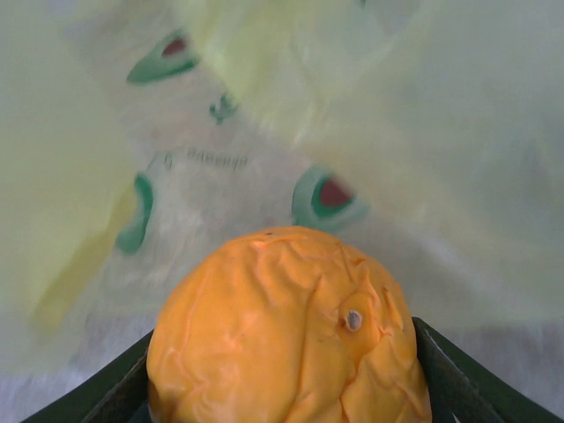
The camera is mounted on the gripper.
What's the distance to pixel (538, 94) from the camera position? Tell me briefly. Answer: Looks like 162 mm.
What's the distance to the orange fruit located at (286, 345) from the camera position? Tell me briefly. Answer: Looks like 65 mm.
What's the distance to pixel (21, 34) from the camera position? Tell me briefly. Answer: Looks like 277 mm.
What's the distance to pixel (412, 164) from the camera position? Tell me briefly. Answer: Looks like 157 mm.
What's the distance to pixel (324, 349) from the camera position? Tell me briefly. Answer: Looks like 68 mm.
